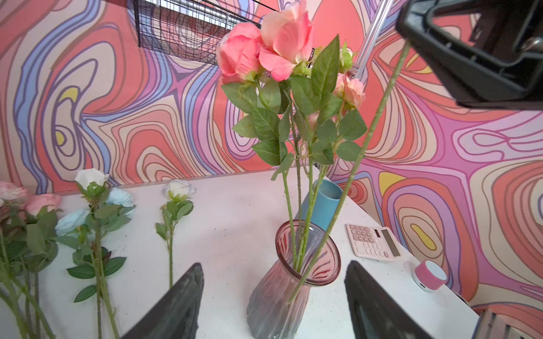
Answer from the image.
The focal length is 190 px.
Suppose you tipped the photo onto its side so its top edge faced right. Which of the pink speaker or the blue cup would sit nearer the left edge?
the pink speaker
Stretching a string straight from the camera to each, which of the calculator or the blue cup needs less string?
the blue cup
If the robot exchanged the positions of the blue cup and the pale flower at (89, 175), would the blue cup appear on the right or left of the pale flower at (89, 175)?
left
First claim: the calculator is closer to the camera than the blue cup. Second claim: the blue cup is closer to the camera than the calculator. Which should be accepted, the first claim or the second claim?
the second claim
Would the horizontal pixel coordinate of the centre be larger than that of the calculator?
no
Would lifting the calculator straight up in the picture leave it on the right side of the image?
yes
